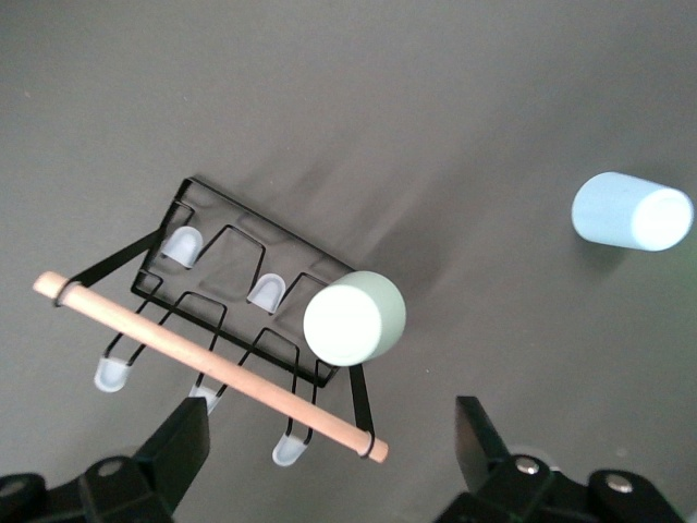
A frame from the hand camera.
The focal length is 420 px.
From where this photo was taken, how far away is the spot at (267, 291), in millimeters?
approximately 277 mm

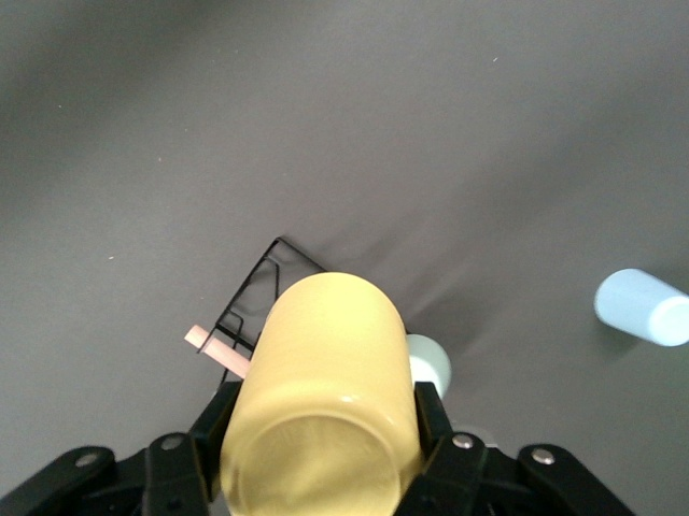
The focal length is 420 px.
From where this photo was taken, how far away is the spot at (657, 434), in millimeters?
approximately 557 mm

